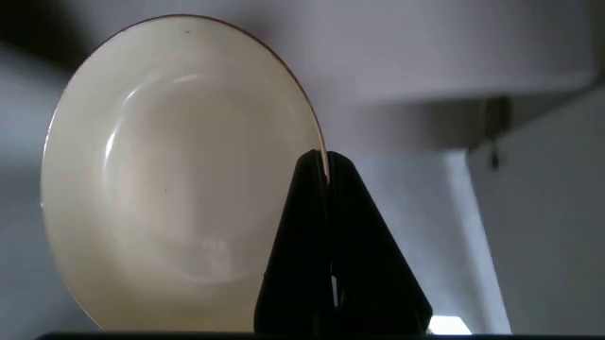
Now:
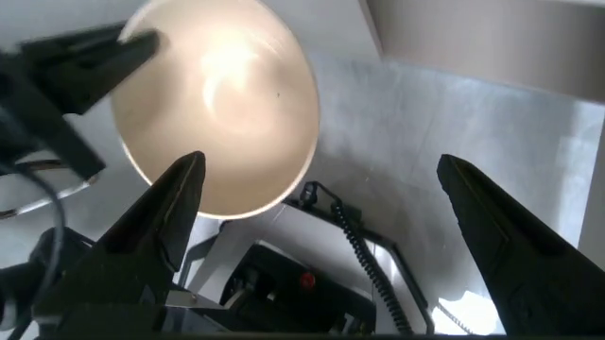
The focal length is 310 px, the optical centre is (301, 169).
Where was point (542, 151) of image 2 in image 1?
[436, 202]
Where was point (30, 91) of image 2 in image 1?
moved
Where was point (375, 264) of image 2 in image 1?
out of view
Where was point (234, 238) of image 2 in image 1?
out of view
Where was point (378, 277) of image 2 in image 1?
out of view
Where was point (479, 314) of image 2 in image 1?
out of view
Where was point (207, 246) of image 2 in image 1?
out of view
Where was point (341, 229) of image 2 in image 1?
out of view
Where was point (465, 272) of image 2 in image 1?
out of view
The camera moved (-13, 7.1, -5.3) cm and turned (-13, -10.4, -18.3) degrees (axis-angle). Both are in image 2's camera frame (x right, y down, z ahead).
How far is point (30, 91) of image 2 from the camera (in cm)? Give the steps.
Match in image 1: it moved, so can't triangulate
Depth by eye ~ 17.1 cm
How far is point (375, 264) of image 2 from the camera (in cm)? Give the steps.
Match in image 1: out of view, so can't triangulate
Depth by eye ~ 53.8 cm
